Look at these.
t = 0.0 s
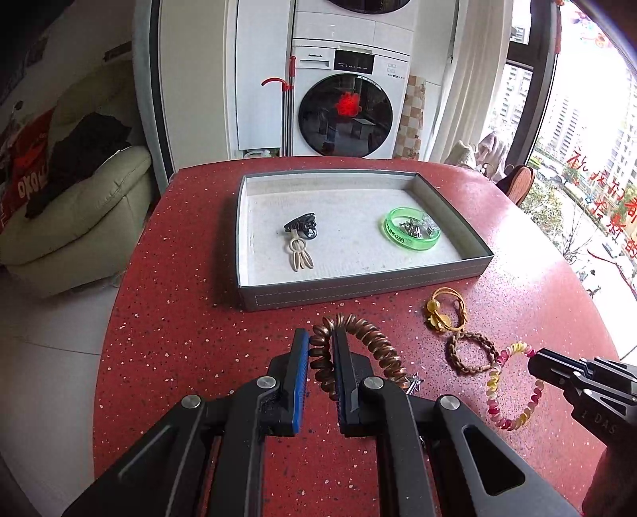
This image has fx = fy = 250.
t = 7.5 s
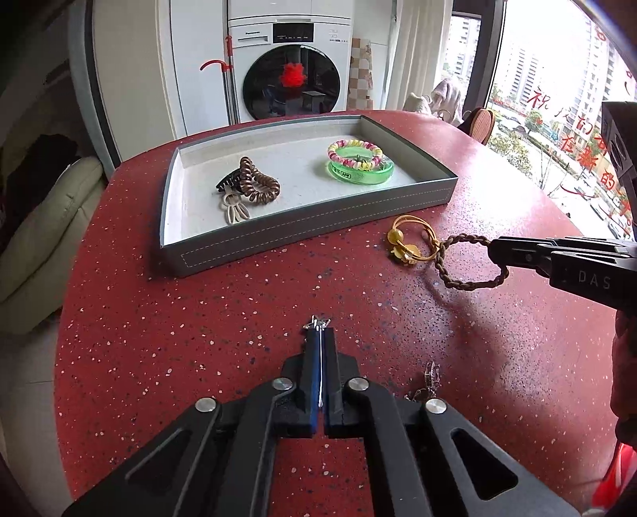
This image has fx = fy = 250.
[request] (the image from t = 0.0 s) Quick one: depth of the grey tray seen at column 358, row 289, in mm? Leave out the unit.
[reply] 227
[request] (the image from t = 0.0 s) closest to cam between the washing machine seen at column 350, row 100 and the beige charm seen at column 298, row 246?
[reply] beige charm
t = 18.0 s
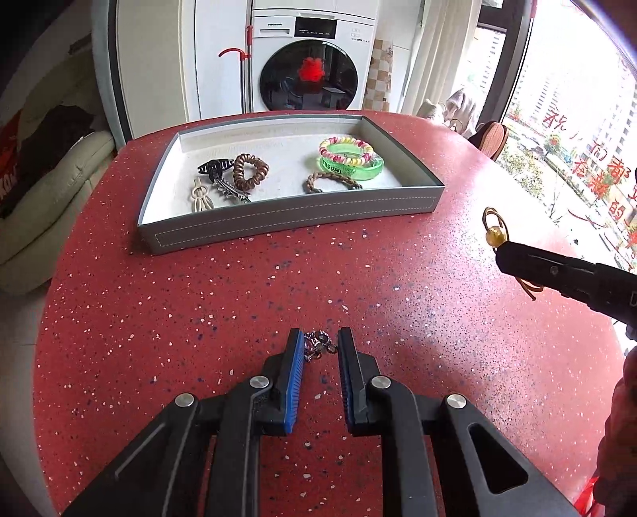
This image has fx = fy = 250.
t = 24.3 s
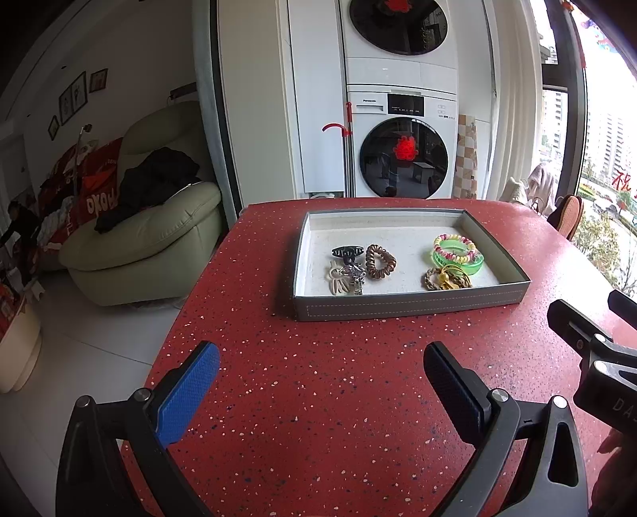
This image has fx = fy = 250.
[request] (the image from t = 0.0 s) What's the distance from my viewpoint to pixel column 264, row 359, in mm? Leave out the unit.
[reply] 190
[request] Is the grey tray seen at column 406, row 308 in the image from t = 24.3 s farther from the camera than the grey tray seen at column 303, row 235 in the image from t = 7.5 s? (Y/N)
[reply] Y.
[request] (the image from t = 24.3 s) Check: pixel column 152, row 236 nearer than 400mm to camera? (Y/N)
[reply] N.
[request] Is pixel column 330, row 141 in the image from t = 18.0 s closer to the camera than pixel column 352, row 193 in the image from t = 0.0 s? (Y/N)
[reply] Y.
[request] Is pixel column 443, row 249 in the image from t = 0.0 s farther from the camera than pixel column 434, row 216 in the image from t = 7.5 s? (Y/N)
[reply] Y.
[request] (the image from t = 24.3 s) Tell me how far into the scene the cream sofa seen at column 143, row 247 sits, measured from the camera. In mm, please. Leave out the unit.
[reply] 789
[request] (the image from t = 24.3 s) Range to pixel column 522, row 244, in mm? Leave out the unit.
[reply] 354
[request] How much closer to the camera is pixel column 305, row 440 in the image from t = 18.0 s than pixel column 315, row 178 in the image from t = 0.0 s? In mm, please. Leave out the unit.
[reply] 238
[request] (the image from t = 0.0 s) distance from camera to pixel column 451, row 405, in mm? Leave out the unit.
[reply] 63
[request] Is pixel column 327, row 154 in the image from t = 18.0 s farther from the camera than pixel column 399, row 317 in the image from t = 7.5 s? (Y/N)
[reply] Y.
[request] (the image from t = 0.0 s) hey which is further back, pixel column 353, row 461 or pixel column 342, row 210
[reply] pixel column 342, row 210
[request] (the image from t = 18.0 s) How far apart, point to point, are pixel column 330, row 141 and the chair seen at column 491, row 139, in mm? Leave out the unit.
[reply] 774
